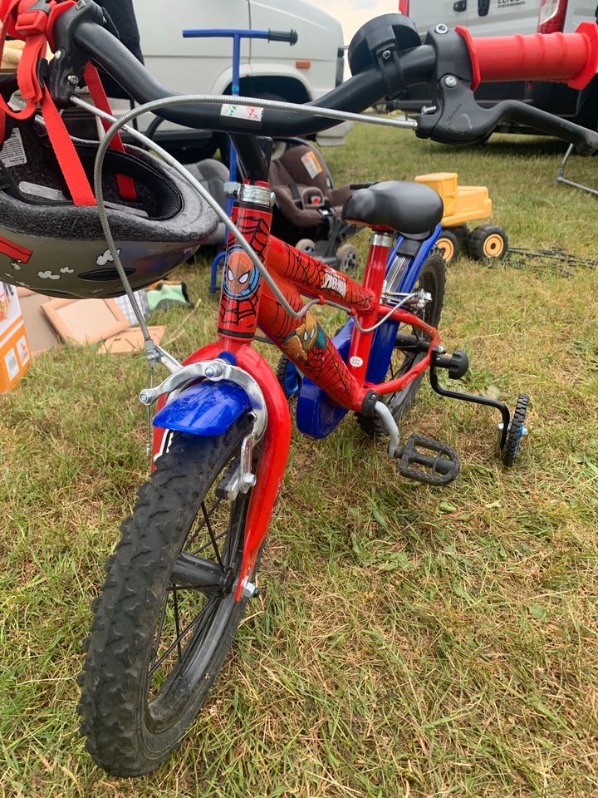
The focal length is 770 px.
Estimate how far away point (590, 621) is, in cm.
83.5
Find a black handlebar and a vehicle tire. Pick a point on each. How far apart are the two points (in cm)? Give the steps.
Black handlebar: at (212, 114), depth ~ 57.9 cm
Vehicle tire: at (153, 603), depth ~ 61.6 cm
Difference across the image ~ 37.9 cm
Depth difference = 61.6 - 57.9 = 3.7 cm
Total distance = sqrt(difference across the image**2 + depth difference**2) = sqrt(37.9**2 + 3.7**2) = 38.1 cm
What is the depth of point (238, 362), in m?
0.69
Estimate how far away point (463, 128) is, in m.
0.58
